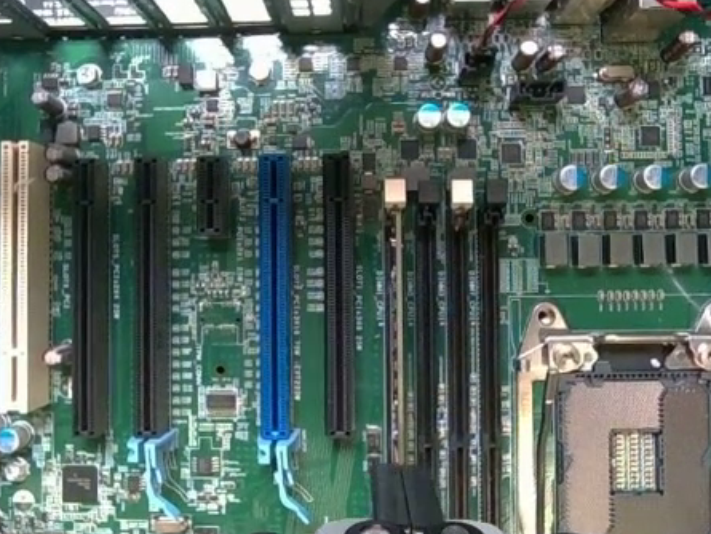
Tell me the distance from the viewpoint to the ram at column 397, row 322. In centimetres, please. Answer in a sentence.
Relative to the camera, the ram at column 397, row 322 sits at a depth of 20.4 cm.

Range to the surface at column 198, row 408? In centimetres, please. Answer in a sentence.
The surface at column 198, row 408 appears at a camera distance of 20.9 cm.

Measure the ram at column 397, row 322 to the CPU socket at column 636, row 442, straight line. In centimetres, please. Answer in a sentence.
The straight-line distance between the ram at column 397, row 322 and the CPU socket at column 636, row 442 is 8.7 cm.

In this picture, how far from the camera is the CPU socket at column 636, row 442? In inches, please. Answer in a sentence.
The camera is separated from the CPU socket at column 636, row 442 by 8.1 in.

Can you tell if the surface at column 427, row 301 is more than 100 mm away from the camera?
yes

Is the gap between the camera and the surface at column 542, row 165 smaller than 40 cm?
yes

